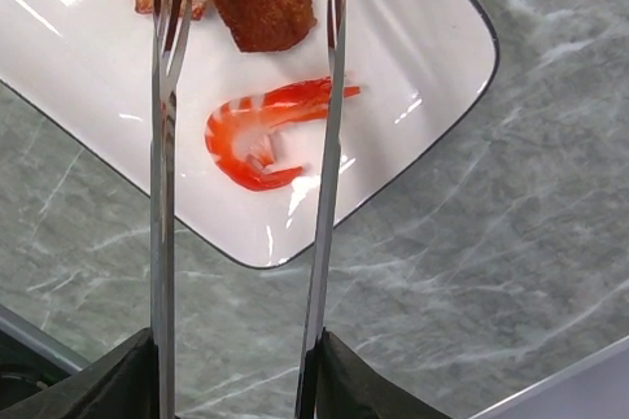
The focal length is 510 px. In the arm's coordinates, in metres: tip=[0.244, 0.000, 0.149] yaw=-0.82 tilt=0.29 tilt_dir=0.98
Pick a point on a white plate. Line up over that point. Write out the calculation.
White plate: at (57, 31)
Where the gripper would land: (261, 174)
Offset right in the picture ≈ -0.091 m
Offset up in the picture ≈ 0.063 m
Picture right, in the arm's axes = (cos(yaw), sin(yaw)) = (cos(-0.82), sin(-0.82)) = (0.682, -0.731)
Picture up, in the arm's axes = (-sin(yaw), cos(yaw)) = (0.731, 0.682)
Move = offset right · picture right + offset up · picture up = -0.091 · (0.682, -0.731) + 0.063 · (0.731, 0.682) = (-0.016, 0.109) m
New position = tip + move = (0.244, 0.000) + (-0.016, 0.109) = (0.228, 0.109) m
Length of the move = √((-0.016)² + 0.109²) = 0.110 m
Lined up before the move (within 0.02 m)? 0.110 ≥ 0.02, so no
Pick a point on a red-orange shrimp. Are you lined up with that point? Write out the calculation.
Red-orange shrimp: at (241, 125)
Where the gripper would land: (261, 174)
Offset right in the picture ≈ -0.010 m
Offset up in the picture ≈ 0.024 m
Picture right, in the arm's axes = (cos(yaw), sin(yaw)) = (cos(-0.82), sin(-0.82)) = (0.682, -0.731)
Picture up, in the arm's axes = (-sin(yaw), cos(yaw)) = (0.731, 0.682)
Move = offset right · picture right + offset up · picture up = -0.010 · (0.682, -0.731) + 0.024 · (0.731, 0.682) = (0.011, 0.024) m
New position = tip + move = (0.244, 0.000) + (0.011, 0.024) = (0.255, 0.024) m
Length of the move = √(0.011² + 0.024²) = 0.026 m
Lined up (within 0.02 m)? 0.026 ≥ 0.02, so no
